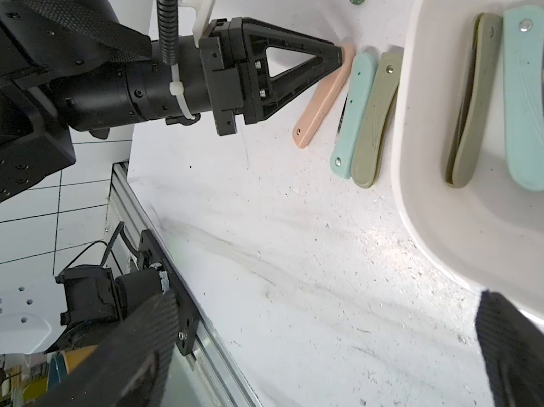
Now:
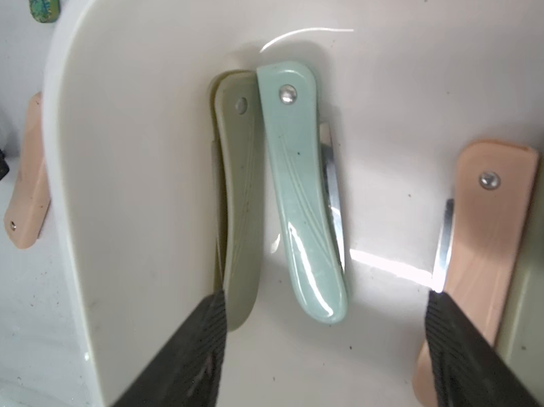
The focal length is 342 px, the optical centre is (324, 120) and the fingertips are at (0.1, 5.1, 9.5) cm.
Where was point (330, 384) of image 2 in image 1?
[528, 244]
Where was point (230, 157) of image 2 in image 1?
[480, 63]
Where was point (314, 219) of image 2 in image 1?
[534, 108]
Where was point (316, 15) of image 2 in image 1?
out of view
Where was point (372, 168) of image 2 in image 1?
out of view
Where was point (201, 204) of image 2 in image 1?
[452, 94]
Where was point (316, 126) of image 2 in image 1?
out of view
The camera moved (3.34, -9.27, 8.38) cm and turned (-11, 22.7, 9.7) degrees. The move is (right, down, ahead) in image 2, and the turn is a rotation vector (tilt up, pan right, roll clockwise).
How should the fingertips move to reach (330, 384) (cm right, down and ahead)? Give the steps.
Match in image 1: (528, 244)
Lens distortion: small
With the camera's turn undone = (528, 244) rotated by (11, -22.7, -9.7) degrees = (378, 143)
Shift in y = 143 − 384 = -241 px
Pixels from centre = 143 − 120 = 23 px
Depth = (focal length × move down − pixels from centre × move ahead) ÷ shift = (342 × (-9.27) − 23 × 8.38) ÷ (-241) = (-3170.34 − 192.74) ÷ (-241) = -3363.08 ÷ (-241) = 14.0 cm
Right of the camera ≈ 0.2 cm
Down from the camera ≈ 10.2 cm
Offset = (right, down, depth) − fingertips = (0.2, 10.2, 14.0) − (0.1, 5.1, 9.5) = (0.1, 5.1, 4.5) cm
Is that point where the fingertips would close? no
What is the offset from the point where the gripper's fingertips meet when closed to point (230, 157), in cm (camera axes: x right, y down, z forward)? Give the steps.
Match in image 1: (480, 63)
Lens distortion: small
With the camera's turn undone = (480, 63) rotated by (11, -22.7, -9.7) degrees = (323, -14)
Shift in y = -14 − 157 = -171 px
Pixels from centre = -14 − 120 = -134 px
Depth = (focal length × move down − pixels from centre × move ahead) ÷ shift = (342 × (-9.27) − (-134) × 8.38) ÷ (-171) = (-3170.34 − (-1122.92)) ÷ (-171) = -2047.42 ÷ (-171) = 12.0 cm
Right of the camera = (x − centre x) × depth ÷ focal length = (230 − 324) × 12.0 ÷ 342 = -3.3 cm
Down from the camera = (y − centre y) × depth ÷ focal length = (157 − 120) × 12.0 ÷ 342 = 1.3 cm
Offset = (right, down, depth) − fingertips = (-3.3, 1.3, 12.0) − (0.1, 5.1, 9.5) = (-3.4, -3.8, 2.5) cm
Is that point where the fingertips would close? no
